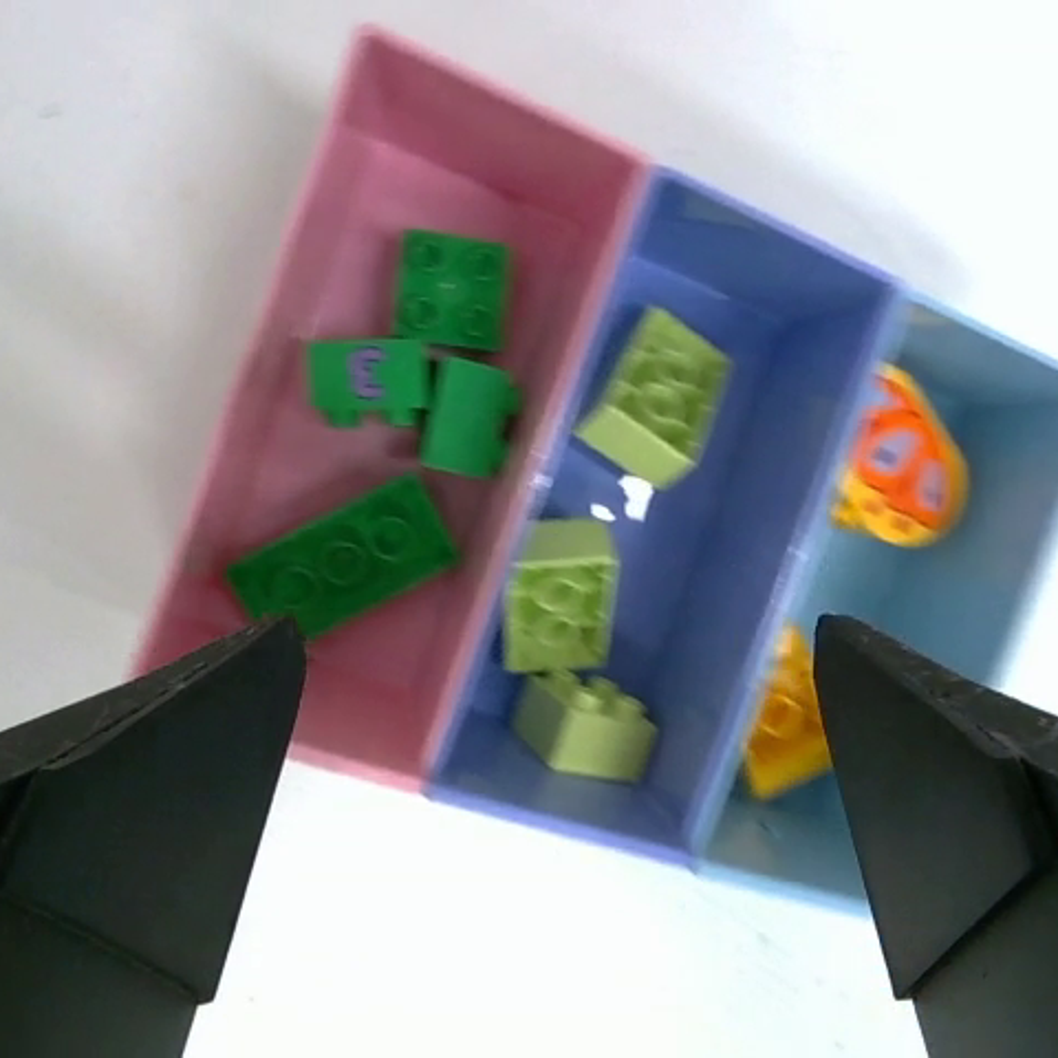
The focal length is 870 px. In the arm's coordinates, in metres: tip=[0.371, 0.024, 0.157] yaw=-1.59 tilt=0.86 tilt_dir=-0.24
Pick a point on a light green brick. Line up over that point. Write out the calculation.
Light green brick: pixel (651, 424)
Where the gripper would land: (497, 593)
Error right in the image ≈ 0.052 m
Error up in the image ≈ 0.044 m
Image right, in the arm's axes = (cos(yaw), sin(yaw)) = (cos(-1.59), sin(-1.59)) = (-0.019, -1.000)
Image up, in the arm's axes = (-sin(yaw), cos(yaw)) = (1.000, -0.019)
Move = error right * image right + error up * image up = 0.052 * (-0.019, -1.000) + 0.044 * (1.000, -0.019) = (0.043, -0.053) m
Target = tip + move = (0.371, 0.024) + (0.043, -0.053) = (0.414, -0.029) m
Distance to move = sqrt(0.043^2 + (-0.053)^2) = 0.068 m
Lined up before moving (within 0.02 m)? 0.068 >= 0.02, so no
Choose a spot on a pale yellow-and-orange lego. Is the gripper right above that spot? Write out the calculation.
Pale yellow-and-orange lego: pixel (904, 483)
Where the gripper would land: (497, 593)
Error right in the image ≈ 0.134 m
Error up in the image ≈ 0.027 m
Image right, in the arm's axes = (cos(yaw), sin(yaw)) = (cos(-1.59), sin(-1.59)) = (-0.019, -1.000)
Image up, in the arm's axes = (-sin(yaw), cos(yaw)) = (1.000, -0.019)
Move = error right * image right + error up * image up = 0.134 * (-0.019, -1.000) + 0.027 * (1.000, -0.019) = (0.024, -0.135) m
Target = tip + move = (0.371, 0.024) + (0.024, -0.135) = (0.395, -0.111) m
Distance to move = sqrt(0.024^2 + (-0.135)^2) = 0.137 m
Lined up (within 0.02 m)? 0.137 >= 0.02, so no
